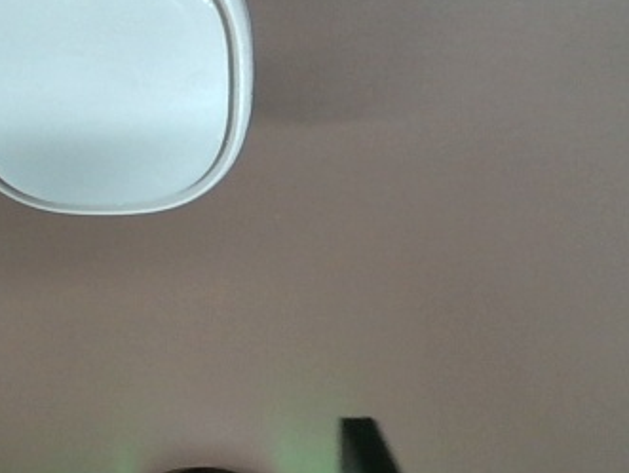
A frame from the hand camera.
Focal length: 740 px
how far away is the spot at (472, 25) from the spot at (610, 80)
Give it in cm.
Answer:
About 10 cm
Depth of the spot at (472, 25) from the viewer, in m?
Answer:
About 0.44 m
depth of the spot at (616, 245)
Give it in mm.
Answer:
About 548 mm
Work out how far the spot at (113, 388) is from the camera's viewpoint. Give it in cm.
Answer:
About 58 cm
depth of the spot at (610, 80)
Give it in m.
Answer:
About 0.47 m
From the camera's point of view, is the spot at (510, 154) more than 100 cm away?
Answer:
No
